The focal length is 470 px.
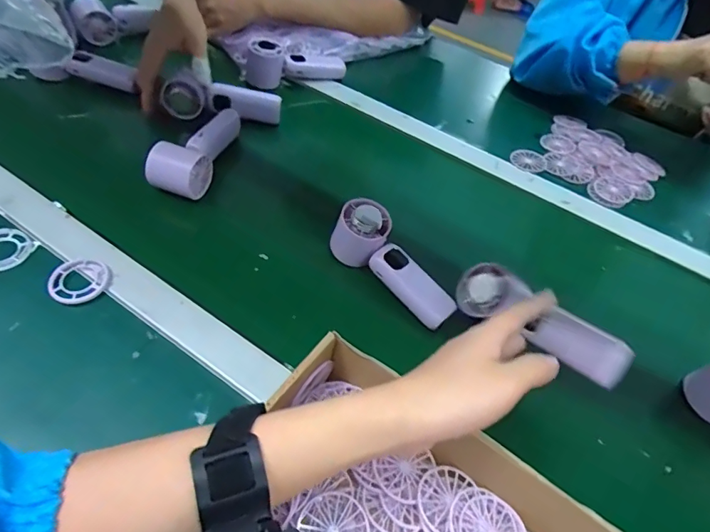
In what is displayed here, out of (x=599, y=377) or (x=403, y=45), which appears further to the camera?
(x=403, y=45)

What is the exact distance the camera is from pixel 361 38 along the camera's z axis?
2.695 ft

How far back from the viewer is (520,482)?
0.342 m

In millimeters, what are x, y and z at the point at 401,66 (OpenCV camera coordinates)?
(89, -385, 898)

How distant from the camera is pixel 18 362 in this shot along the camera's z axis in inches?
16.07

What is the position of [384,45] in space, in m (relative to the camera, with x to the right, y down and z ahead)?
(0.052, -0.392, 0.830)

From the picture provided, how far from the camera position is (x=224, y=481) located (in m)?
0.230

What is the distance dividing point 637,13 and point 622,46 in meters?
0.127

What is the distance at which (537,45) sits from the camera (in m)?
0.765

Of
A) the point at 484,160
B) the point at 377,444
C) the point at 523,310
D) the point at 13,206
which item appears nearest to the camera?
the point at 377,444

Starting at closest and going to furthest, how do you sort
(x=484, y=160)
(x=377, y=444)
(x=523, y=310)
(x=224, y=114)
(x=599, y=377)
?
1. (x=377, y=444)
2. (x=523, y=310)
3. (x=599, y=377)
4. (x=224, y=114)
5. (x=484, y=160)

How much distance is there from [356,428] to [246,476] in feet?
0.202

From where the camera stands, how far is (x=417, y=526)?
1.097ft

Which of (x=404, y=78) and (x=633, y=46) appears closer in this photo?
(x=633, y=46)

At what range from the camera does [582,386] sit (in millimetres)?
553

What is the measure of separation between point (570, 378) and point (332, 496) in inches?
13.92

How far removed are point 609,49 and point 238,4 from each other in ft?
1.860

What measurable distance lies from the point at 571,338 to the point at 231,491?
28.2 cm

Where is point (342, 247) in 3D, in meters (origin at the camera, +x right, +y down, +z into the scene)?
(-0.014, -0.020, 0.492)

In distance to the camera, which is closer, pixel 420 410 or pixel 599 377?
pixel 420 410

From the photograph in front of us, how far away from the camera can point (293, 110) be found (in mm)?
781

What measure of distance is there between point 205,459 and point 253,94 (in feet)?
1.765

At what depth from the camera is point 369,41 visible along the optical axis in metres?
0.816
